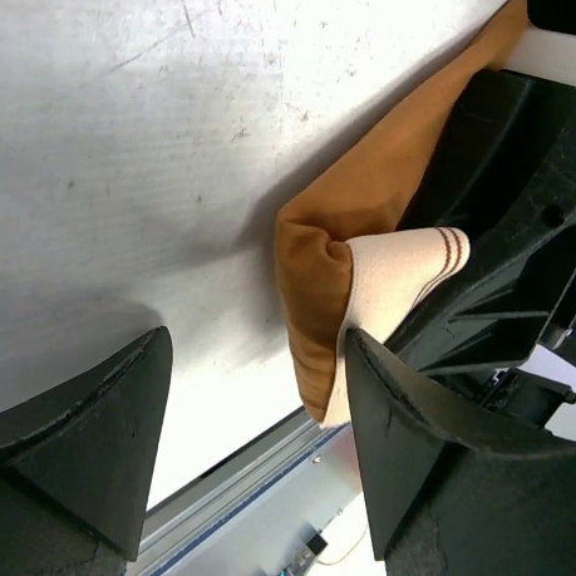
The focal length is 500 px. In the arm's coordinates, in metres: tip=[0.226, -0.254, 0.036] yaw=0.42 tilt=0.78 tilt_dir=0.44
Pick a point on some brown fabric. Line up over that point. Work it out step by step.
Brown fabric: at (360, 196)
Spot straight below the gripper: (210, 294)
Error right in the image: about 0.055 m
Error up in the image: about 0.017 m
Image right, in the arm's axes = (cos(yaw), sin(yaw)) = (cos(0.42), sin(0.42)) = (0.913, 0.408)
Image up, in the arm's axes = (-sin(yaw), cos(yaw)) = (-0.408, 0.913)
Move = error right * image right + error up * image up = 0.055 * (0.913, 0.408) + 0.017 * (-0.408, 0.913) = (0.043, 0.038) m
Target = tip + move = (0.226, -0.254) + (0.043, 0.038) = (0.269, -0.216) m
Distance to move = sqrt(0.043^2 + 0.038^2) = 0.057 m
Lined up to begin with (within 0.02 m)? 0.057 >= 0.02, so no
